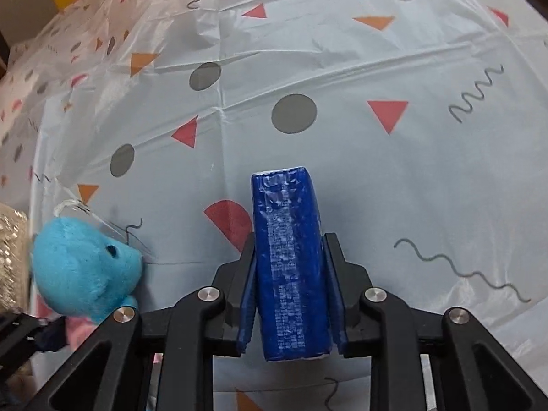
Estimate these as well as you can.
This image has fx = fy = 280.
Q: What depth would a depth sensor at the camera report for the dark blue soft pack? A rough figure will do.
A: About 9 cm
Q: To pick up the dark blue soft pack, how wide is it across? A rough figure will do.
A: About 2 cm
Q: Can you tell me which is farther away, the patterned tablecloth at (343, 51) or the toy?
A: The patterned tablecloth
